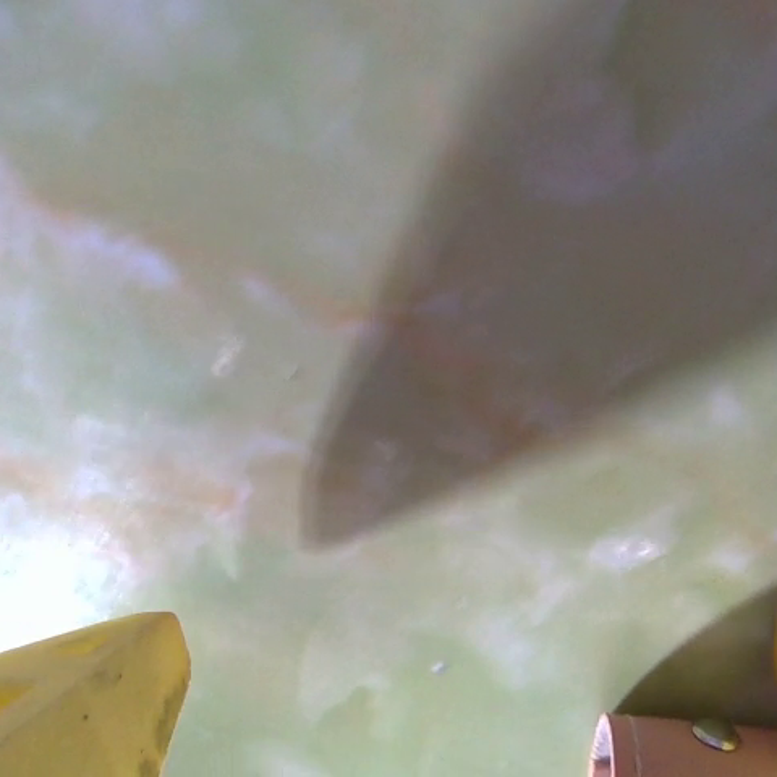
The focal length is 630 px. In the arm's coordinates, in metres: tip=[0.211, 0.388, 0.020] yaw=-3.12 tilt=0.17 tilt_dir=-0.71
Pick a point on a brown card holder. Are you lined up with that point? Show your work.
Brown card holder: pixel (630, 745)
Spot straight below the gripper: (484, 605)
Error right in the image ≈ 0.023 m
Error up in the image ≈ -0.016 m
Image right, in the arm's axes = (cos(yaw), sin(yaw)) = (cos(-3.12), sin(-3.12)) = (-1.000, -0.022)
Image up, in the arm's axes = (-sin(yaw), cos(yaw)) = (0.022, -1.000)
Move = error right × image right + error up × image up = 0.023 × (-1.000, -0.022) + (-0.016) × (0.022, -1.000) = (-0.023, 0.015) m
New position = tip + move = (0.211, 0.388) + (-0.023, 0.015) = (0.188, 0.403) m
Distance to move = √((-0.023)² + 0.015²) = 0.027 m
Lined up (within 0.02 m)? 0.027 ≥ 0.02, so no
